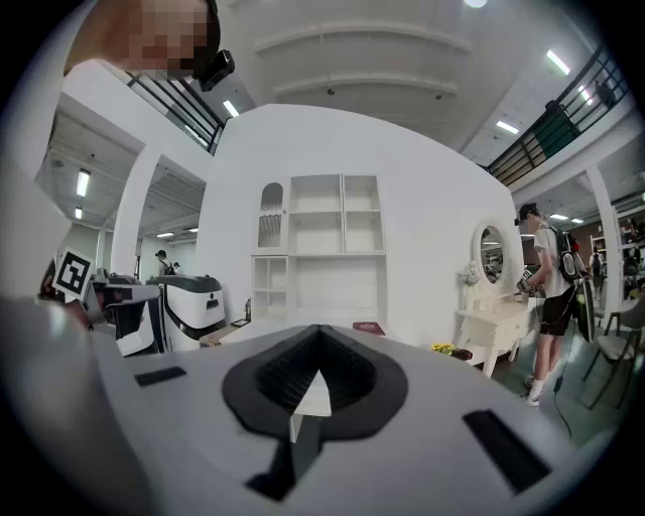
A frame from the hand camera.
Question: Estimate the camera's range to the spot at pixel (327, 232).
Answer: Its depth is about 129.2 centimetres.

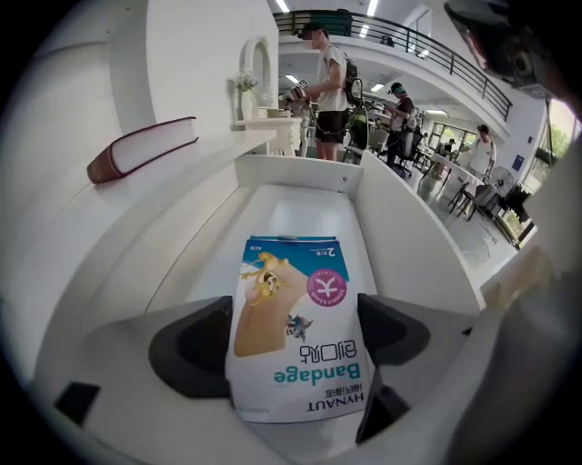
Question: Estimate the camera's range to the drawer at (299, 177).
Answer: Its depth is about 28.8 centimetres.

